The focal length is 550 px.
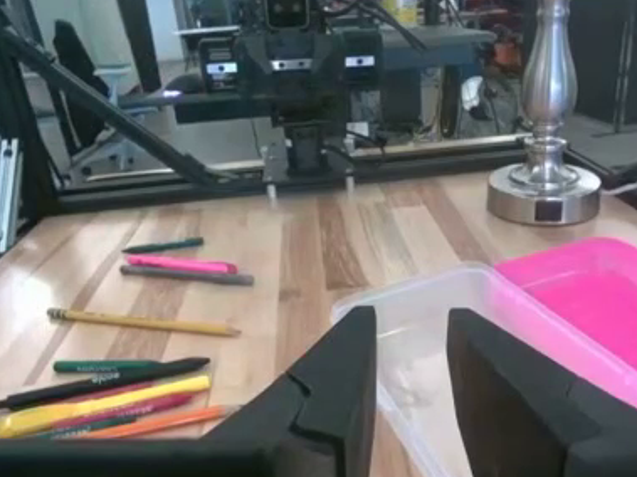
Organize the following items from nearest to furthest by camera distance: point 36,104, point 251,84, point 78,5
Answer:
point 251,84 < point 36,104 < point 78,5

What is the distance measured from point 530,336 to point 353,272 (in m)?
0.193

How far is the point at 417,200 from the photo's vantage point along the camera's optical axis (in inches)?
26.86

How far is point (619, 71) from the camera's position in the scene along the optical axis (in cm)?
366.5

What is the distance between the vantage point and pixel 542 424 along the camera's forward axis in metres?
0.062

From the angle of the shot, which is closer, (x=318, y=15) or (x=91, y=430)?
(x=91, y=430)

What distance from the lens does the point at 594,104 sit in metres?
3.843

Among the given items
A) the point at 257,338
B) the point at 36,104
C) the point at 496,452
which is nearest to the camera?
the point at 496,452

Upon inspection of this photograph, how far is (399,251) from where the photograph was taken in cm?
55.6

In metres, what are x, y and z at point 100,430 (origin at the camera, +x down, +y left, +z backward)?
(0.122, 0.138, -0.358)

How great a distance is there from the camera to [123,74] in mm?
4432

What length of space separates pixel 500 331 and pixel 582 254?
0.419m

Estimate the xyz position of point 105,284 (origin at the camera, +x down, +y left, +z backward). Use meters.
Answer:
(0.045, 0.208, -0.554)

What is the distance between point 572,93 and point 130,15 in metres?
4.558

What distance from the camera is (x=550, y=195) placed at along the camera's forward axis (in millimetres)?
566

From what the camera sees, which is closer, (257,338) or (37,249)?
(257,338)

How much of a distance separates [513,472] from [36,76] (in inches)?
30.71

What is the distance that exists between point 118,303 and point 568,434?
507mm

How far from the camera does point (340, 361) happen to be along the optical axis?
0.261 feet

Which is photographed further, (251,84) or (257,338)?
(251,84)

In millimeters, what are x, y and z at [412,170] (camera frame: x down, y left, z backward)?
(-96, -134, -766)

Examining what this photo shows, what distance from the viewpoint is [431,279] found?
42.1 centimetres

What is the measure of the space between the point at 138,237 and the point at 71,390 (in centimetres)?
29.2
